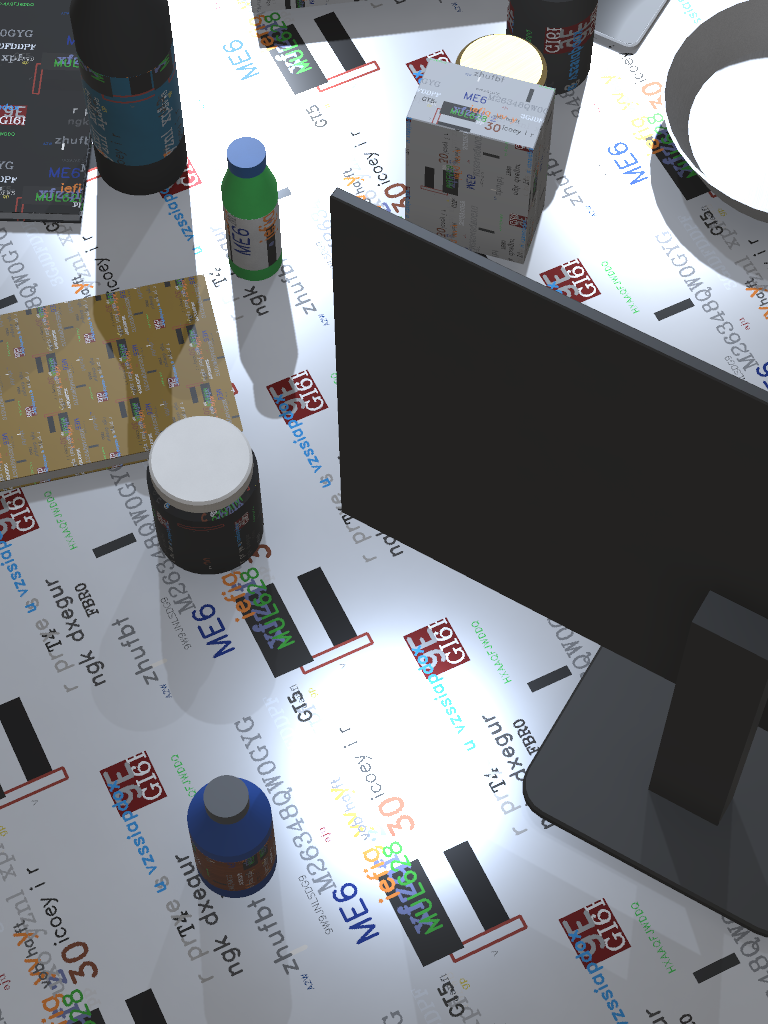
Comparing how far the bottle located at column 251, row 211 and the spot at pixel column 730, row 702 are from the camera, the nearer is the spot at pixel column 730, row 702.
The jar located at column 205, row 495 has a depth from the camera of 5.4 ft.
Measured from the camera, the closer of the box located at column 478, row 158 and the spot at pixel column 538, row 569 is the spot at pixel column 538, row 569.
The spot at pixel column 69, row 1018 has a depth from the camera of 5.1 ft.
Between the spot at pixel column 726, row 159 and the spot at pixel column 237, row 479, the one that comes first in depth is the spot at pixel column 237, row 479.
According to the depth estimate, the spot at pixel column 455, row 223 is 6.1 ft from the camera.
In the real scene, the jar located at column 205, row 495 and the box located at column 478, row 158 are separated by 1.2 ft, point to point.
